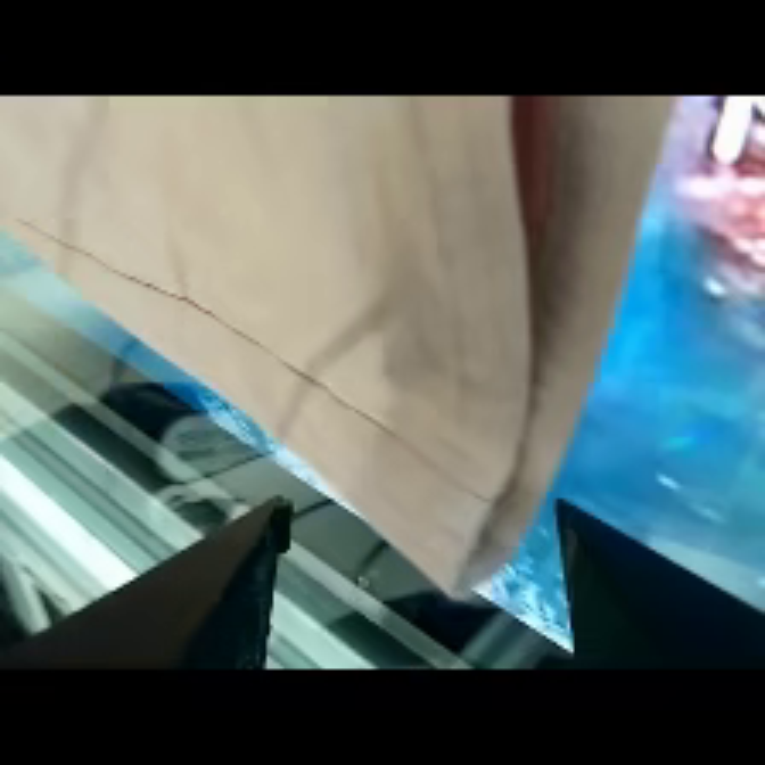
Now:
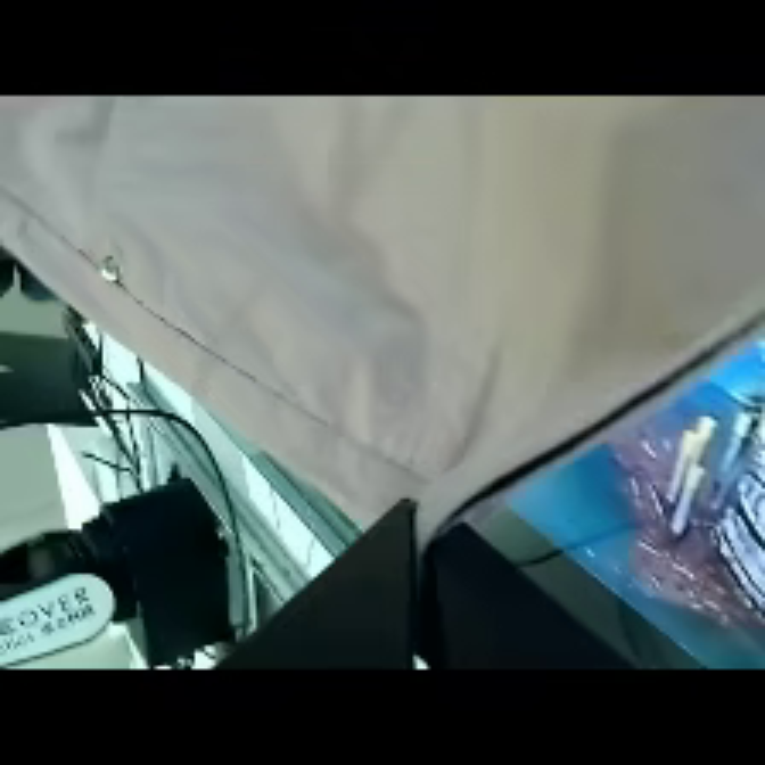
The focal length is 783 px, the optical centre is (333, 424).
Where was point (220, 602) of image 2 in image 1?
[0, 613]
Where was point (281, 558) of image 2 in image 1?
[55, 554]
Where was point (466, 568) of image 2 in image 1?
on the gripper
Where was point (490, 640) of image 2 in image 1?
on the gripper
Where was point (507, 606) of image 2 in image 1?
on the gripper
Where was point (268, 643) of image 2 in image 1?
on the gripper
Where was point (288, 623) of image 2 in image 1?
on the gripper
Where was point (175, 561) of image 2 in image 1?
out of view
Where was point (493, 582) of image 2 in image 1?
on the gripper
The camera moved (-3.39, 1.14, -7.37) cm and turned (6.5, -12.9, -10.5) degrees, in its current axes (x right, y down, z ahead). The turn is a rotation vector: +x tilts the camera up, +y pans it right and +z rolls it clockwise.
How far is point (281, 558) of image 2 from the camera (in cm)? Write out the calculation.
Same point in image 1: (55, 554)
Lens distortion: small
With the camera's turn undone = (55, 554) rotated by (-6.5, 12.9, 10.5) degrees = (211, 601)
Disparity in x = 211 - 281 = -70 px
Pixels from centre = 211 - 333 = -122 px
Depth = (focal length * move right - pixels from centre * move ahead) / disparity = (783 * (-3.39) - (-122) * (-7.37)) / (-70) = (-2654.37 - 899.14) / (-70) = -3553.51 / (-70) = 50.8 cm
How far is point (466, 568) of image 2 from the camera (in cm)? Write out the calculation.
Same point in image 1: it moves with the camera, so can't triangulate
Depth: about 12.8 cm
